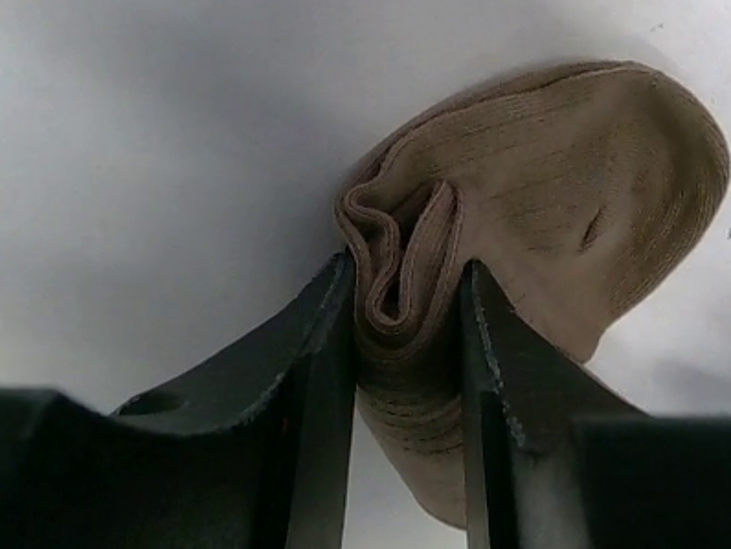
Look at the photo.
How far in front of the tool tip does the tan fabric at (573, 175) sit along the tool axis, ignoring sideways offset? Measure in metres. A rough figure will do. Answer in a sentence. Along the gripper's pointing direction, the tan fabric at (573, 175) lies ahead of the fingertips by 0.03 metres.
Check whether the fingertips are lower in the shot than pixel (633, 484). No.
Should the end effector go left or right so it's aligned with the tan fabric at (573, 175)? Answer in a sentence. Relative to my fingers, the tan fabric at (573, 175) is on my right.
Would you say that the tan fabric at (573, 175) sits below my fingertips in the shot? No.
